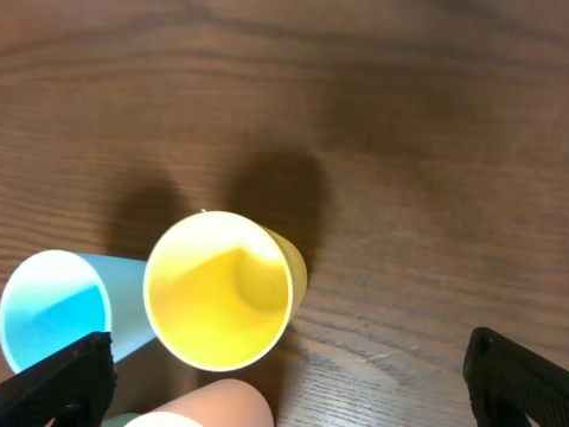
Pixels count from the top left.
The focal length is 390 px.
Q: Please tell me the depth of the surface at (468,244) as seen from the camera.
(1) 19.7 in
(2) 4.4 in
(3) 41.6 in
(4) 9.3 in
A: (4) 9.3 in
Q: Depth-wise, which is further back, the surface at (562,392) or the surface at (153,275)?
(1) the surface at (153,275)
(2) the surface at (562,392)
A: (1) the surface at (153,275)
Q: Give the depth of the surface at (428,97) relative to the camera.
(1) 9.8 in
(2) 5.3 in
A: (1) 9.8 in
Q: Estimate the camera's range to the surface at (498,21).
(1) 6.2 in
(2) 22.4 in
(3) 9.5 in
(4) 14.6 in
A: (3) 9.5 in
